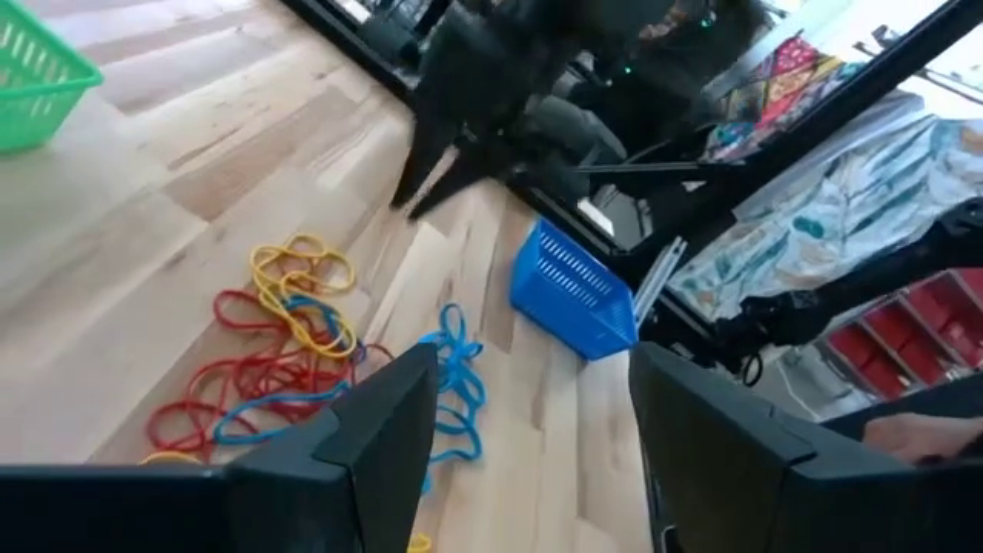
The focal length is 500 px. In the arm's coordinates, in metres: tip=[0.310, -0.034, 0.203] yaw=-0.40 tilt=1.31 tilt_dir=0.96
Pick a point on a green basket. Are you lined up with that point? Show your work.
Green basket: at (33, 91)
Going straight down, the gripper lands: below the image
Offset right in the image ≈ -0.196 m
Offset up in the image ≈ 0.185 m
Image right, in the arm's axes = (cos(yaw), sin(yaw)) = (cos(-0.40), sin(-0.40)) = (0.921, -0.389)
Image up, in the arm's axes = (-sin(yaw), cos(yaw)) = (0.389, 0.921)
Move = offset right × image right + offset up × image up = -0.196 × (0.921, -0.389) + 0.185 × (0.389, 0.921) = (-0.109, 0.247) m
New position = tip + move = (0.310, -0.034) + (-0.109, 0.247) = (0.201, 0.213) m
Distance to move = √((-0.109)² + 0.247²) = 0.270 m
Lined up (within 0.02 m)? 0.270 ≥ 0.02, so no
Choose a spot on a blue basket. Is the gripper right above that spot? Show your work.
Blue basket: at (599, 324)
Going straight down, the gripper lands: below the image
Offset right in the image ≈ 0.253 m
Offset up in the image ≈ 0.306 m
Image right, in the arm's axes = (cos(yaw), sin(yaw)) = (cos(-0.40), sin(-0.40)) = (0.921, -0.389)
Image up, in the arm's axes = (-sin(yaw), cos(yaw)) = (0.389, 0.921)
Move = offset right × image right + offset up × image up = 0.253 × (0.921, -0.389) + 0.306 × (0.389, 0.921) = (0.352, 0.183) m
New position = tip + move = (0.310, -0.034) + (0.352, 0.183) = (0.662, 0.149) m
Distance to move = √(0.352² + 0.183²) = 0.397 m
Lined up (within 0.02 m)? 0.397 ≥ 0.02, so no
